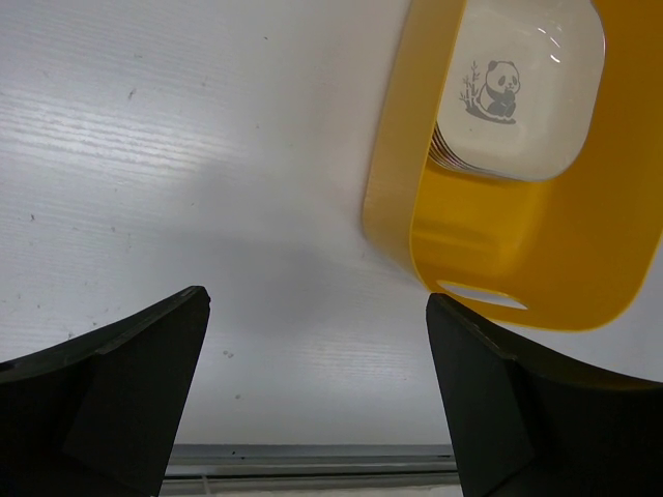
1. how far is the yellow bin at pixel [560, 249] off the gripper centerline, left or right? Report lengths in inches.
8 inches to the right
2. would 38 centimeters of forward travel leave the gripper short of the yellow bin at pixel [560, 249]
Nope
